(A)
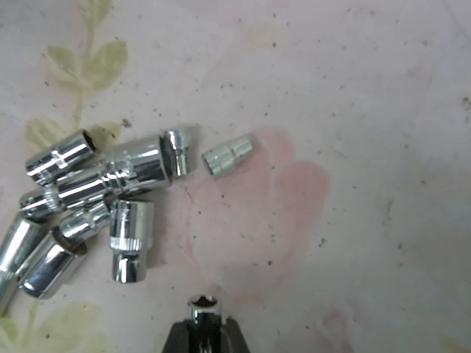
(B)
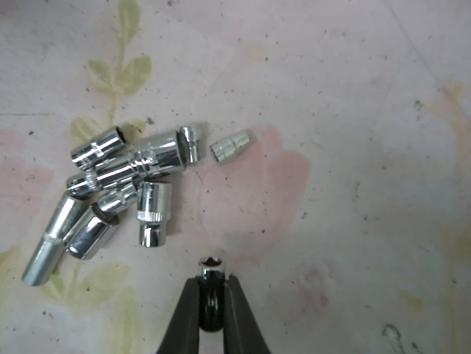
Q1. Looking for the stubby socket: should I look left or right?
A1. left

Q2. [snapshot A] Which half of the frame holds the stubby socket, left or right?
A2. left

